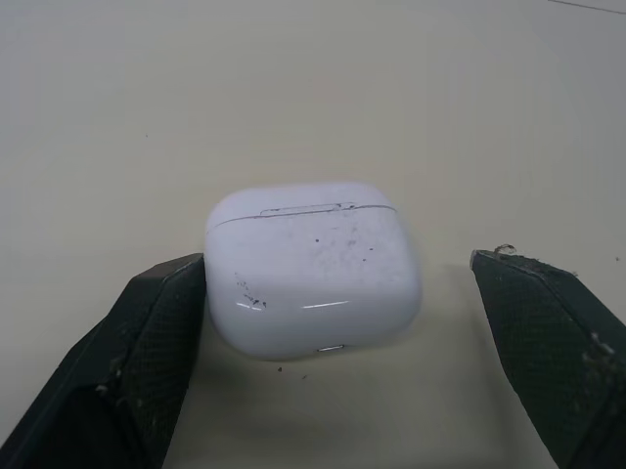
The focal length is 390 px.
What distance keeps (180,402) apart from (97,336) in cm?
2.3

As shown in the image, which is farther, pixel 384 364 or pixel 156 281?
pixel 384 364

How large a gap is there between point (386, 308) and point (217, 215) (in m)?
0.046

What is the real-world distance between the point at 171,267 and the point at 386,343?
55 millimetres

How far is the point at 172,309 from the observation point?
0.073 meters

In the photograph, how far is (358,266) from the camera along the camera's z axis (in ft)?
0.284

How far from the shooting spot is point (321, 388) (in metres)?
0.092

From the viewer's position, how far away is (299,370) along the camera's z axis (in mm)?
94

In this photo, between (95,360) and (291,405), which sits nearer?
(95,360)

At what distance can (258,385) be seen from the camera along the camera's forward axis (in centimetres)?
9.1

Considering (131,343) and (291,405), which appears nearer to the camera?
(131,343)

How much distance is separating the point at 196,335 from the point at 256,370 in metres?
0.019

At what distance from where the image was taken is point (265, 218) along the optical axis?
0.302ft

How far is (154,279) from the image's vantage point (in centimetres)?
7.3

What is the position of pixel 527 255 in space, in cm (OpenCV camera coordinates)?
(6.2, 0.6, 11.0)

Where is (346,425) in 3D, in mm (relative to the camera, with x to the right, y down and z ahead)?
(7, 44, 87)

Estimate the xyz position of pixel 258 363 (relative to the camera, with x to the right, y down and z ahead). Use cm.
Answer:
(-1.4, 3.2, 9.4)

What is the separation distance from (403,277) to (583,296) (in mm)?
34

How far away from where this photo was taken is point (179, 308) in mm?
75

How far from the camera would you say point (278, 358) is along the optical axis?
0.090 m
